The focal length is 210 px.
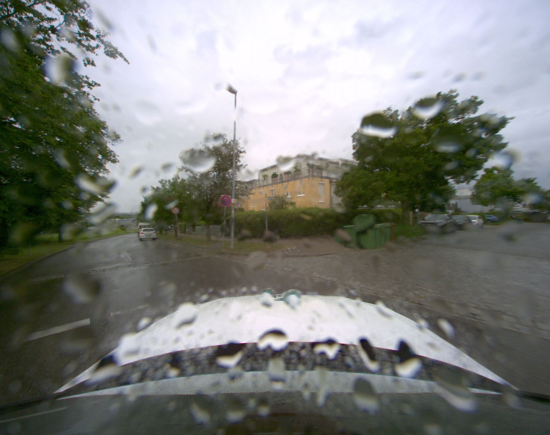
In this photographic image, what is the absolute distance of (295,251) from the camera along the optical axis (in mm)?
8472

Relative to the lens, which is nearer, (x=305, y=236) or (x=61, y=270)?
(x=61, y=270)

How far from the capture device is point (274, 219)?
53.4ft

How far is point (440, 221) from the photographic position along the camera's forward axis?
16.2 m

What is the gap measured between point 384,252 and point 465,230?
1807cm

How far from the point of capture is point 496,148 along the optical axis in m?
9.97

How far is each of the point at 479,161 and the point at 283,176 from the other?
2081 cm

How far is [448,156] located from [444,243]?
5034 mm

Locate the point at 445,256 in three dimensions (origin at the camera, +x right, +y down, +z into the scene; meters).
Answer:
(6.24, 1.47, 7.69)

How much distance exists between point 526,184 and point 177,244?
46771 mm

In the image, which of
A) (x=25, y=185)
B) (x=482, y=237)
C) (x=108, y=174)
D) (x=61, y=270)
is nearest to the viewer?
(x=61, y=270)

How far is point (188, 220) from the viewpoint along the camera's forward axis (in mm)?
20535

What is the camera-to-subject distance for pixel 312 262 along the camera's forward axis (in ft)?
22.3

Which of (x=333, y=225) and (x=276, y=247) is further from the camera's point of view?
(x=333, y=225)

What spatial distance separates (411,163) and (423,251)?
426 cm

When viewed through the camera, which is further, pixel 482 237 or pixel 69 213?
pixel 69 213

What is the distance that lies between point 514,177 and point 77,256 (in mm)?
52324

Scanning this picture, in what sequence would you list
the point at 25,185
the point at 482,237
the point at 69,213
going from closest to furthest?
the point at 25,185
the point at 482,237
the point at 69,213

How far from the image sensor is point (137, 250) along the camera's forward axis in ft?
42.3

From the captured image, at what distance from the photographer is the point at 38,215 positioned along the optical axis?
30.1 feet

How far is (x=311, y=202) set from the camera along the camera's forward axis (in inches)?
837

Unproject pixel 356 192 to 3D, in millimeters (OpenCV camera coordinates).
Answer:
(4382, -1337, 11554)

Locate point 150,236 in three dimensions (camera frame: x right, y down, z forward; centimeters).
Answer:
(-1511, 233, 2432)
